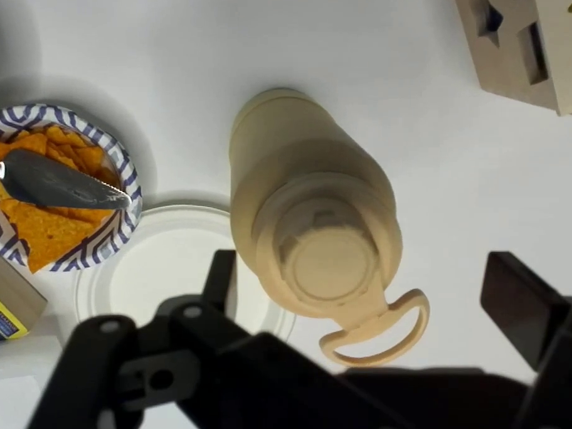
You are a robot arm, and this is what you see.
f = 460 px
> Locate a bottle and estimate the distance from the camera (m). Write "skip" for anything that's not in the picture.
x=327, y=263, 0.187 metres
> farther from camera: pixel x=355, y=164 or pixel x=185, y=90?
Pixel x=185, y=90 lies farther out.
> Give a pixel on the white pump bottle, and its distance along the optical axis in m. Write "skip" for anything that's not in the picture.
skip
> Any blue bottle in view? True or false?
false
